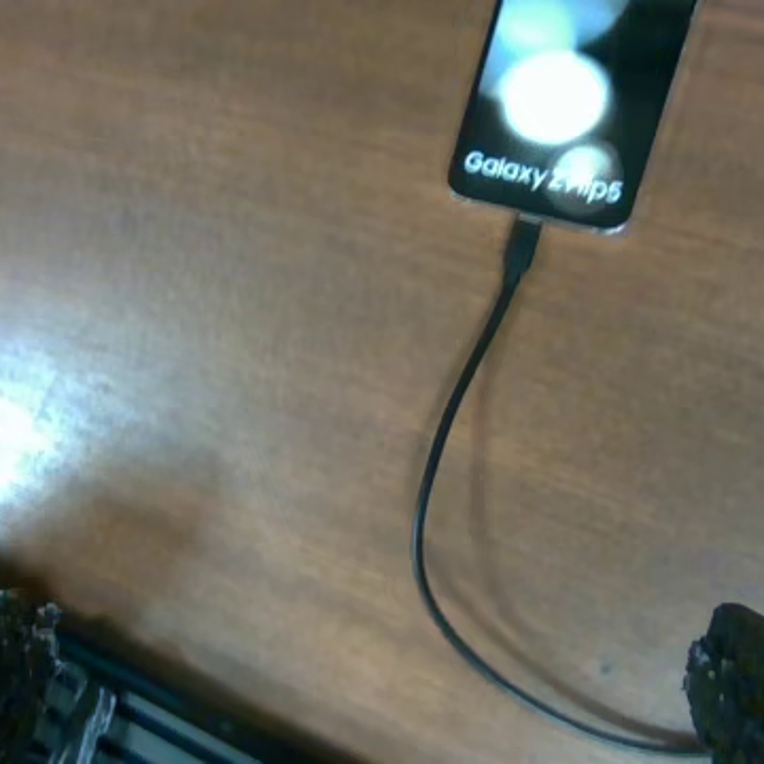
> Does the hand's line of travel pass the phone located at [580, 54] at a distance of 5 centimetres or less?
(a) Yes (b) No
(b)
